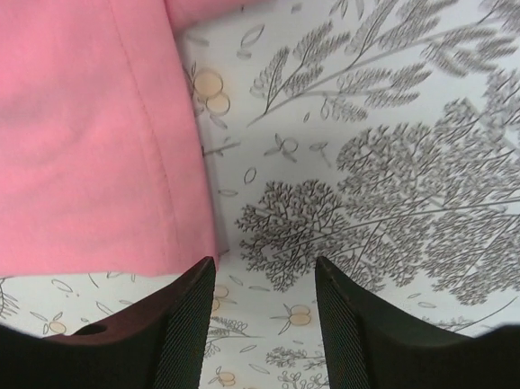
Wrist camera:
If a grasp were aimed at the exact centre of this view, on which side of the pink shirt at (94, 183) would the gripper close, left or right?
Right
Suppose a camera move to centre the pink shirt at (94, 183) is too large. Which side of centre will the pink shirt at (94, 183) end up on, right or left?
Right
